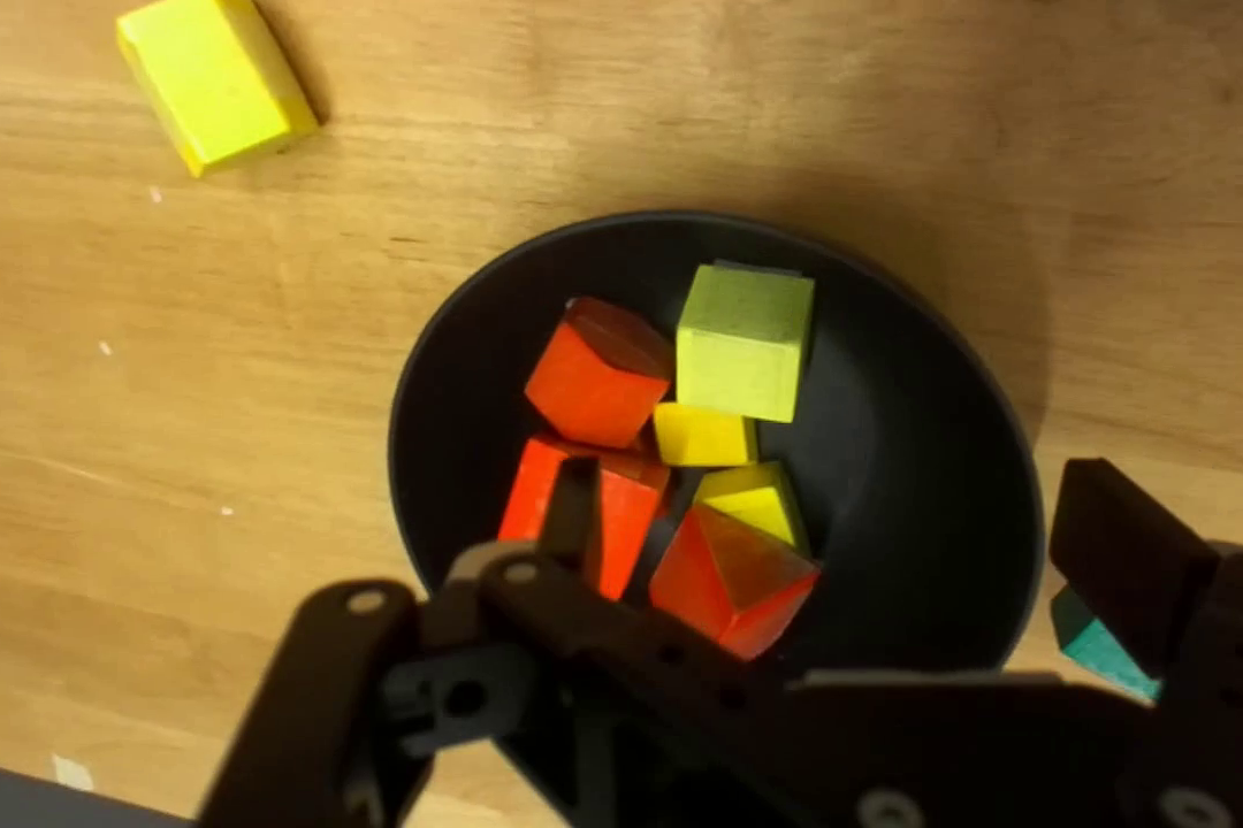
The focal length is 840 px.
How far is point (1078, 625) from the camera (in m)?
0.26
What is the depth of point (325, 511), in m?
0.33
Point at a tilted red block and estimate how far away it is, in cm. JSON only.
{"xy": [734, 581], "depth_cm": 24.1}
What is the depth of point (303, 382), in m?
0.31
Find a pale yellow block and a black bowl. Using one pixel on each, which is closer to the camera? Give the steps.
Pale yellow block: at (746, 346), depth ≈ 21.9 cm
Black bowl: at (936, 460), depth ≈ 24.2 cm
Compare the depths: 21.9 < 24.2
Answer: pale yellow block
